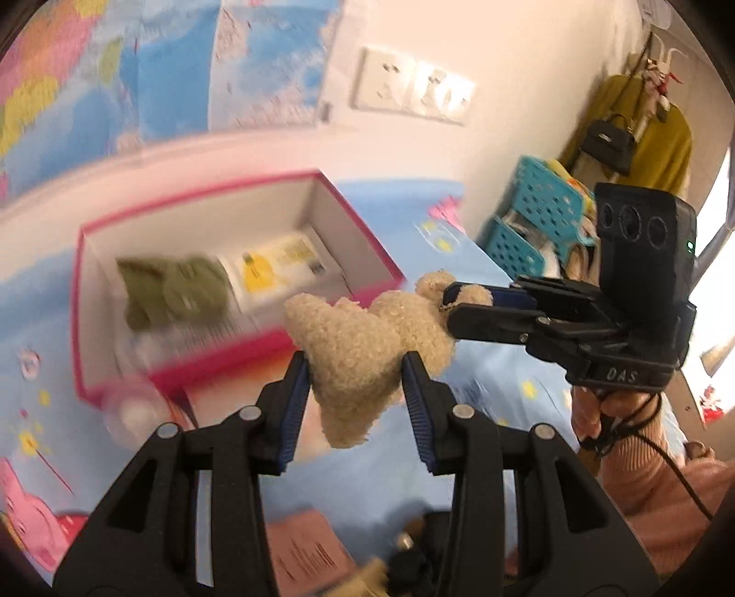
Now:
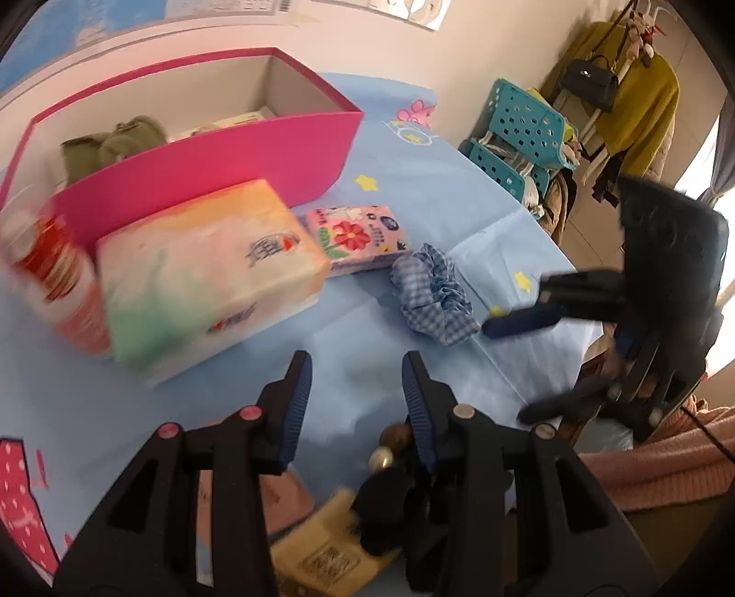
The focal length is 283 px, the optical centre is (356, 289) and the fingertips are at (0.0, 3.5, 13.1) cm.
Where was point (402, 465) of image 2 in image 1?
[418, 548]
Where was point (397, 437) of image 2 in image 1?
[416, 528]
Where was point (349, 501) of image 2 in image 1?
[381, 567]
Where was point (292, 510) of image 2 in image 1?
[341, 571]
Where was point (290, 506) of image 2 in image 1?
[340, 569]
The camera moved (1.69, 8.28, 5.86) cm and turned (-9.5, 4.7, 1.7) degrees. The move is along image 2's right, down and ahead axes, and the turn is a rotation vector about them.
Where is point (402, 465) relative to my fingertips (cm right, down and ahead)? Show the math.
In image 1: (418, 548)
Lens distortion: too large to triangulate
Depth ≈ 12.7 cm
Right of the camera ≈ 2.4 cm
Down from the camera ≈ 9.3 cm
From the fingertips = (right, down, depth) - fingertips = (2.4, 9.3, 12.7) - (0.0, 3.5, 13.1) = (2.4, 5.8, -0.4) cm
Would closing now pinch that exact spot? no
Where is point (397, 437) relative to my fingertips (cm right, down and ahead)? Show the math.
In image 1: (416, 528)
Lens distortion: too large to triangulate
Depth ≈ 14.2 cm
Right of the camera ≈ 2.3 cm
Down from the camera ≈ 8.3 cm
From the fingertips = (right, down, depth) - fingertips = (2.3, 8.3, 14.2) - (0.0, 3.5, 13.1) = (2.3, 4.8, 1.1) cm
Would closing now pinch that exact spot? no
